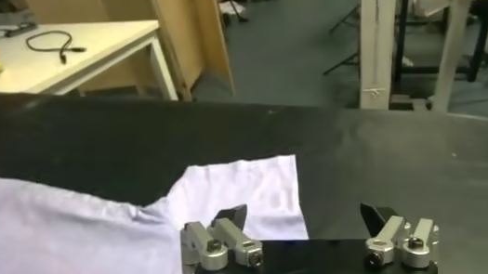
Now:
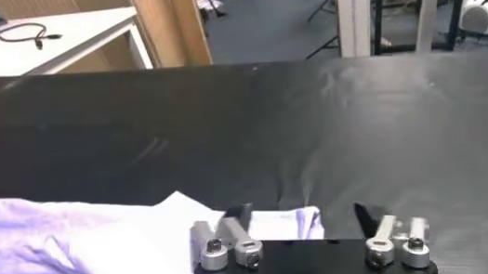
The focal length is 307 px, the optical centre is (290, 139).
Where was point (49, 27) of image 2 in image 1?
[75, 37]
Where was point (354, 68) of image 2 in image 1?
[372, 123]
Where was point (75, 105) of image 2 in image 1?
[89, 136]
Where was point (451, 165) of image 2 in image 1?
[468, 265]
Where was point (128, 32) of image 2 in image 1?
[150, 45]
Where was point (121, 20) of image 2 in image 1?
[143, 35]
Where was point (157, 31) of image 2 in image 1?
[179, 38]
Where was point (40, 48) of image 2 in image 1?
[64, 63]
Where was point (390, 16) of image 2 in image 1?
[414, 33]
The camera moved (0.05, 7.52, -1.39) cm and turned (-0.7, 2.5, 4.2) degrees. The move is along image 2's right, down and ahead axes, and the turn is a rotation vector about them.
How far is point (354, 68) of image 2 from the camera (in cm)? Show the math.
In image 1: (372, 123)
Lens distortion: small
Corrected for the turn = (372, 123) rotated by (0.7, -2.5, -4.2) degrees = (356, 114)
Shift in y = 114 - 68 = 46 px
Pixels from centre = 114 - 139 = -25 px
Depth = (focal length · move down - pixels from centre · move ahead) / shift = (307 · 7.52 - (-25) · (-1.39)) / 46 = (2308.64 - 34.75) / 46 = 2273.89 / 46 = 49.4 cm
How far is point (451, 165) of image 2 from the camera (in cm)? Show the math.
In image 1: (468, 265)
Lens distortion: small
Corrected for the turn = (468, 265) rotated by (0.7, -2.5, -4.2) degrees = (458, 245)
Shift in y = 245 - 165 = 80 px
Pixels from centre = 245 - 139 = 106 px
Depth = (focal length · move down - pixels from centre · move ahead) / shift = (307 · 7.52 - 106 · (-1.39)) / 80 = (2308.64 - (-147.34)) / 80 = 2455.98 / 80 = 30.7 cm
